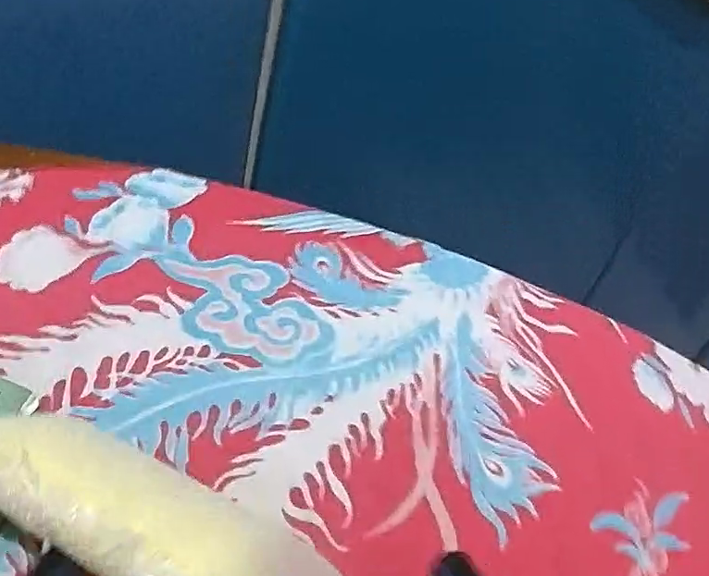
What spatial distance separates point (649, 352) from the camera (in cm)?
24.8

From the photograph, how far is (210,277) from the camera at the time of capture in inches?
8.11

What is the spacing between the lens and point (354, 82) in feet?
1.506

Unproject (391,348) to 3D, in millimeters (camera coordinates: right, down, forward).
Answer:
(13, 21, 202)

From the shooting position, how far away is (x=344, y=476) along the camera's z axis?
15.7 cm

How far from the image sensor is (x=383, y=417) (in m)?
0.178

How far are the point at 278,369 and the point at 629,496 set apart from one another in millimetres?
135

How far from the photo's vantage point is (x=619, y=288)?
0.732m

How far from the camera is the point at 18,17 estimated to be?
337 mm

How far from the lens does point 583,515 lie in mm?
169

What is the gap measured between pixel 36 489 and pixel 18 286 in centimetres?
11.8

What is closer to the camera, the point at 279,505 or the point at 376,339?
the point at 279,505

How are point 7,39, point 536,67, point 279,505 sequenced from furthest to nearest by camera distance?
point 536,67
point 7,39
point 279,505

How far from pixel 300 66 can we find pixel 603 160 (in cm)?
33.9

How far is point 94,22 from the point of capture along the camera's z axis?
362 mm

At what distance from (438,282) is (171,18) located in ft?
0.980

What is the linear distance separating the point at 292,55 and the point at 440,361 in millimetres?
320

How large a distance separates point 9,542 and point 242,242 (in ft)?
0.474

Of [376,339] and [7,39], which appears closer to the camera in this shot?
[376,339]

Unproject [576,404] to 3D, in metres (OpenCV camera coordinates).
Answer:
(0.087, 0.041, 0.207)

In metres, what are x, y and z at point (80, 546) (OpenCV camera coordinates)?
(-0.049, 0.046, 0.087)

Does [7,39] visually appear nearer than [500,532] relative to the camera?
No

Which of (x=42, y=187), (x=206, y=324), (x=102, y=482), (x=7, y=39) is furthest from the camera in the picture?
(x=7, y=39)
